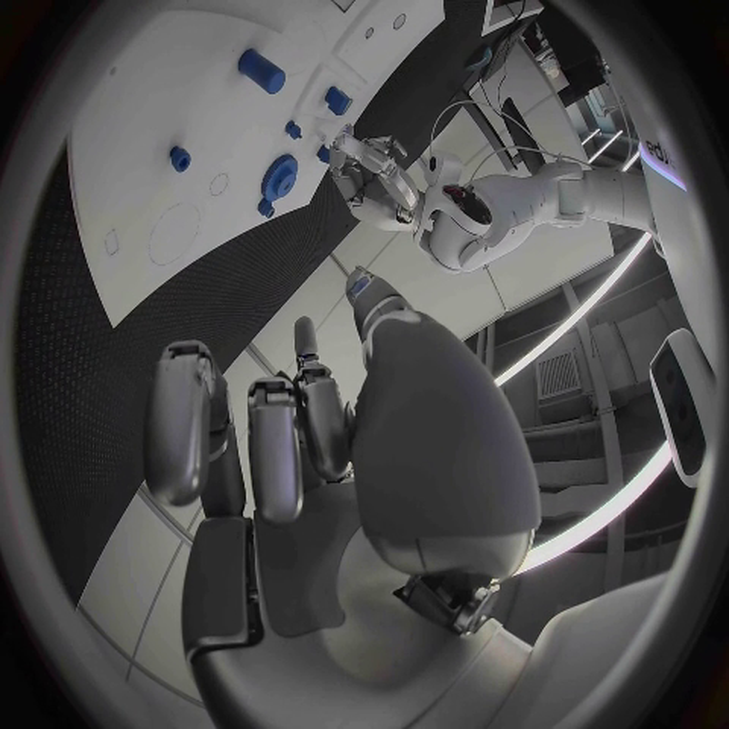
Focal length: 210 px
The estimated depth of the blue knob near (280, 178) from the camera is 22.8 cm.
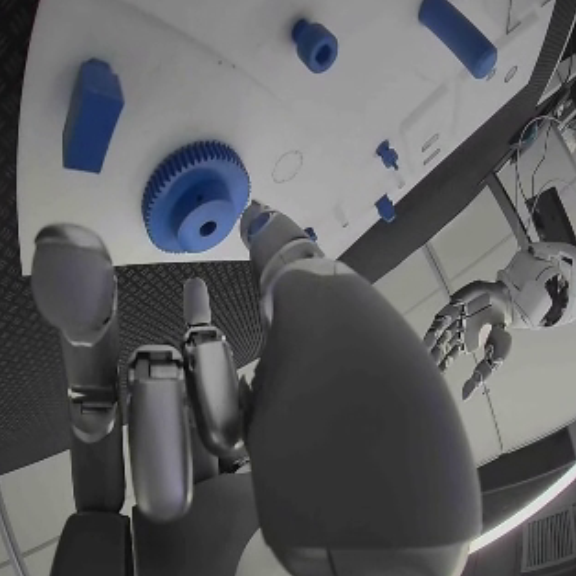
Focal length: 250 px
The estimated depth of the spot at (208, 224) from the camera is 13.4 cm.
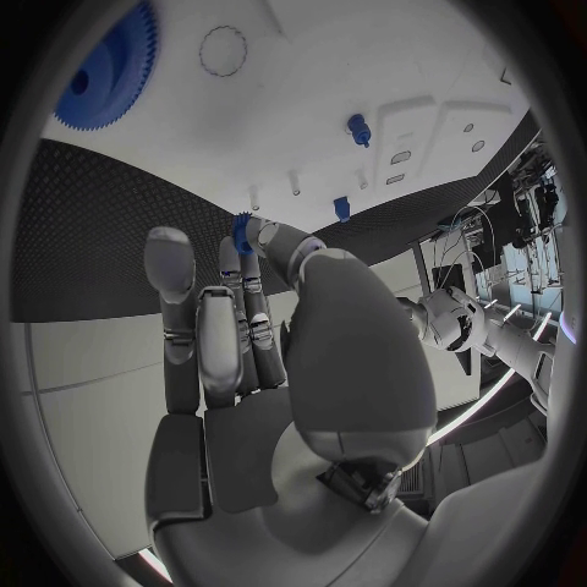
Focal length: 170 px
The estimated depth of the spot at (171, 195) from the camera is 12.3 cm.
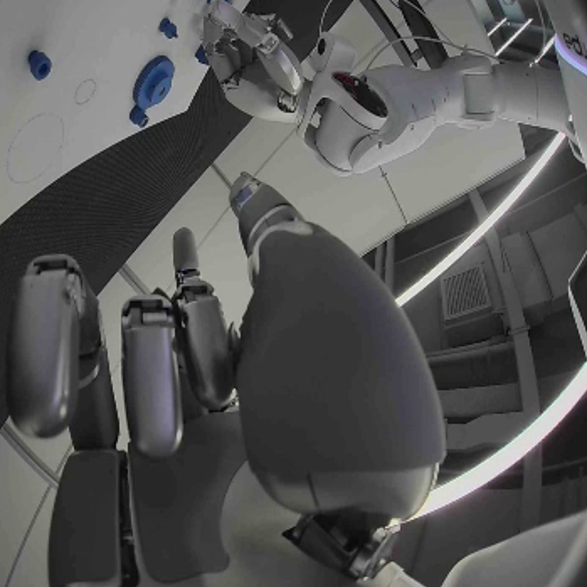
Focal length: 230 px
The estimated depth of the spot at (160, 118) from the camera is 29.5 cm.
